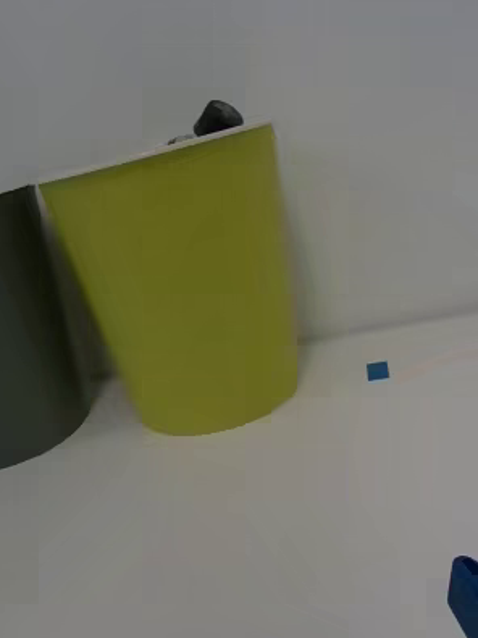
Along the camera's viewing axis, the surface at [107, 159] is 0.650 metres out.
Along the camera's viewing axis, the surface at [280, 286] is 0.540 metres out.
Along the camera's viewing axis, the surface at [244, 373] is 0.529 metres out.
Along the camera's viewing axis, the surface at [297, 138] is 0.629 metres out.
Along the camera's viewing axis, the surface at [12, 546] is 0.435 metres out.
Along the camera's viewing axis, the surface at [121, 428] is 0.584 metres out.
